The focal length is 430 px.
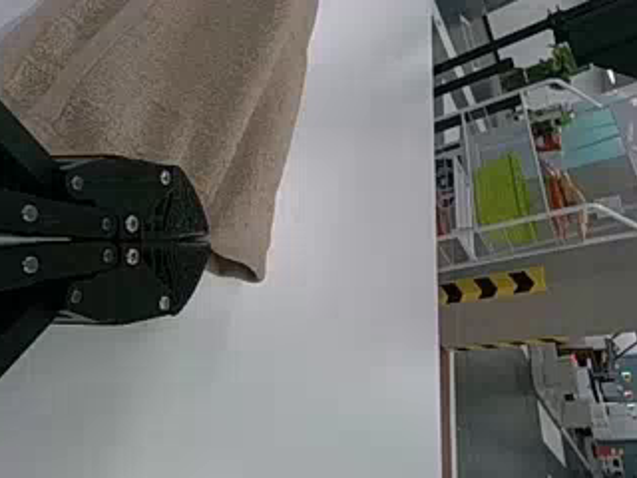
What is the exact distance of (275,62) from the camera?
1.152 ft

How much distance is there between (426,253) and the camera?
614 millimetres

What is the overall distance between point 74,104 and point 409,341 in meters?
0.400

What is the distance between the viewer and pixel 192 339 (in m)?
0.245

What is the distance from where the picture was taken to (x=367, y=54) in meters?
0.582

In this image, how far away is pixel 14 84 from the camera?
0.193 meters

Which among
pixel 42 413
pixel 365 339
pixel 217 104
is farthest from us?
pixel 365 339

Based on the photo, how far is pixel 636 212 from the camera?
2014 mm

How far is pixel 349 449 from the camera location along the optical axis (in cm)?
34.6

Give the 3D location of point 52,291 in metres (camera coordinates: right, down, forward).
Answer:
(-0.081, 0.016, 0.138)

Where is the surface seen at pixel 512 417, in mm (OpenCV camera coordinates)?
(2029, 1865, 4350)

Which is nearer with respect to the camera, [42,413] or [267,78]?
[42,413]

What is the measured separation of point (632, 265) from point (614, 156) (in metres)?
0.700

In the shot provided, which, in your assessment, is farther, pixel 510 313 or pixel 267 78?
pixel 510 313

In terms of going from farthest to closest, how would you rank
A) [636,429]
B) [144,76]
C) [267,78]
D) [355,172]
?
[636,429]
[355,172]
[267,78]
[144,76]

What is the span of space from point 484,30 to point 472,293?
7.643m

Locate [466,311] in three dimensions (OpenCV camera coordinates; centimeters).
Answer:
(89.0, 43.6, 252.6)

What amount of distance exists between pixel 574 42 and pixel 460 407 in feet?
8.051

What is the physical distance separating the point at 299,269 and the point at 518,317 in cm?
249.4

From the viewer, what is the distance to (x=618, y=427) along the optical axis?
34.685 feet

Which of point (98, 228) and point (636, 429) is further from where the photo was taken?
point (636, 429)

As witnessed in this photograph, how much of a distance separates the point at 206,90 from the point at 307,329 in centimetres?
18.5

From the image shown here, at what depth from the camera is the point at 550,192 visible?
160.2 cm
